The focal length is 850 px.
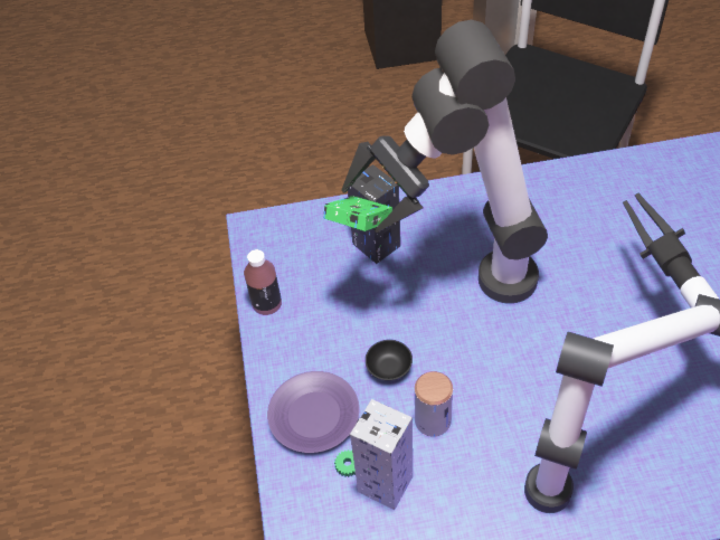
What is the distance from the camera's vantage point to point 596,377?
3.745 ft

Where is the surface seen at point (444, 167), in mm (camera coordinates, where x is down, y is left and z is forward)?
(-360, -295, 2960)

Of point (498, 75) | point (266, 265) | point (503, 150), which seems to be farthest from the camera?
point (266, 265)

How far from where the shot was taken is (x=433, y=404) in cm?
142.2

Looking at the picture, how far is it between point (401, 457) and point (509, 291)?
0.47 m

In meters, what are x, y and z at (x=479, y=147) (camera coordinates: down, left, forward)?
(-0.200, -0.193, 1.372)

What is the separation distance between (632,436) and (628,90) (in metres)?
1.32

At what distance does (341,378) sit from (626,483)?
0.54 m

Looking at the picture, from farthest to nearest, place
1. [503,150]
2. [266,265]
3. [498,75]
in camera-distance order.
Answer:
[266,265]
[503,150]
[498,75]

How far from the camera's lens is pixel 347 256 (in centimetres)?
178.5

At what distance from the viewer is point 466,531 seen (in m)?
1.40

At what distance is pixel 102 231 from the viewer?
2857 millimetres

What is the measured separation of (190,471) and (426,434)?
1.01m

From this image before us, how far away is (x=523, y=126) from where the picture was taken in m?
2.40

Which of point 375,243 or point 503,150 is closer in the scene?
point 503,150

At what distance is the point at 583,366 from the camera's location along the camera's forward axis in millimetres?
1142

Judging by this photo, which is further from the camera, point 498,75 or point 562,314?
point 562,314

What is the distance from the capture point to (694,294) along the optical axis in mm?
1393

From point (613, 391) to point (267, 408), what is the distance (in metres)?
0.64

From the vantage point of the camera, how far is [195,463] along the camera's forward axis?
7.601 feet

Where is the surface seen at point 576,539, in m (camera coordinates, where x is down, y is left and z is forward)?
(0.444, -0.356, 1.384)

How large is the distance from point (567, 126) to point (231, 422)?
49.45 inches
